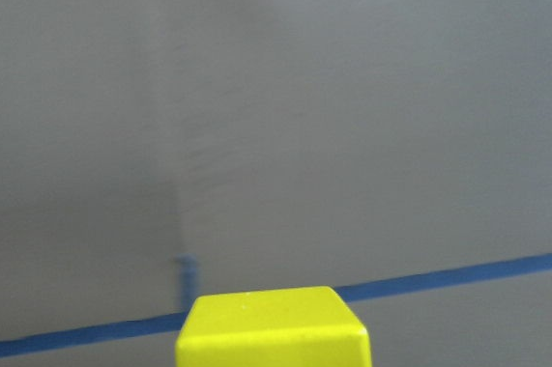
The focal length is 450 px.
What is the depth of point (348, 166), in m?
0.27
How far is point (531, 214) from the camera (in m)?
0.27
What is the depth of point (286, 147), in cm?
26.8
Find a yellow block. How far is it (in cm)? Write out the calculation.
Pixel: (291, 347)
Opposite edges: (176, 347), (369, 347)
Size in pixels = 369 − 176 = 193 px
True size ≈ 4.9 cm
Distance = focal length × true size ÷ size in pixels = 450 × 4.9 ÷ 193 = 11.4 cm
